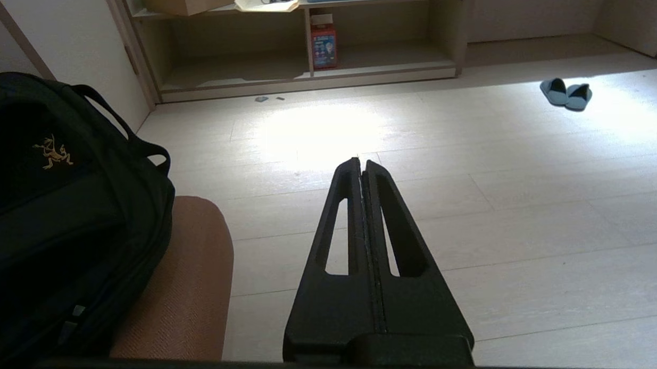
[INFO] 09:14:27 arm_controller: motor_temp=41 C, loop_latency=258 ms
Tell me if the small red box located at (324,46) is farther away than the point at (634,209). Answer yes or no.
yes
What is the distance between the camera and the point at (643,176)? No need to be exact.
117 cm
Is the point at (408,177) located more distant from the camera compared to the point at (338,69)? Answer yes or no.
no
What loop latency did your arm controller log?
258 ms
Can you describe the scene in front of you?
I'm looking down at a pale wood-look floor with bright light reflecting off it, with my black gripper in the foreground. A black bag rests on a brown seat to the left, and a low open shelf unit stands at the back. There is also a pair of dark slippers on the floor to the right.
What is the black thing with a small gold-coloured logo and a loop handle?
It's a black backpack.
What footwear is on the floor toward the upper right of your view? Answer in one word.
Slippers
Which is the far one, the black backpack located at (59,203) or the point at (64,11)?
the point at (64,11)
